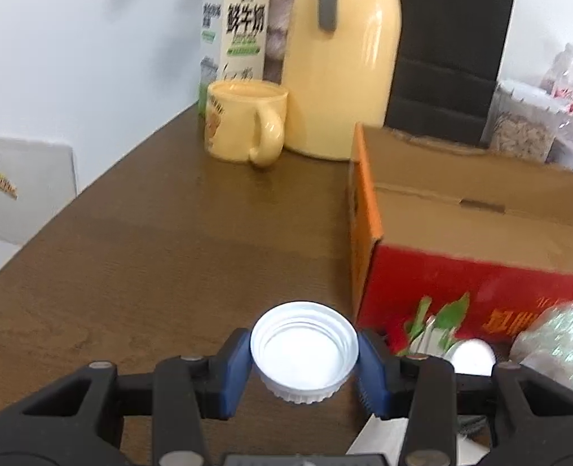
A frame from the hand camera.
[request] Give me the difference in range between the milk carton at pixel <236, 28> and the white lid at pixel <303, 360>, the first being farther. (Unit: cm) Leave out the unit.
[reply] 39.5
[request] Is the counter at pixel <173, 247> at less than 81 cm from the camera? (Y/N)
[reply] Y
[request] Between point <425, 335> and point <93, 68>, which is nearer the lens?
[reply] point <425, 335>
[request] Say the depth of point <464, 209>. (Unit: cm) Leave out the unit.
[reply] 44.3
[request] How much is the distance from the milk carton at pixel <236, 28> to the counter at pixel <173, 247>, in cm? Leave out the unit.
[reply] 34.6
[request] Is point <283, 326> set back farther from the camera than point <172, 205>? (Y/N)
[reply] N
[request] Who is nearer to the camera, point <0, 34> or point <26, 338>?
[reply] point <26, 338>
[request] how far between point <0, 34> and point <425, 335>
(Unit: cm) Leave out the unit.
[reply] 107.5
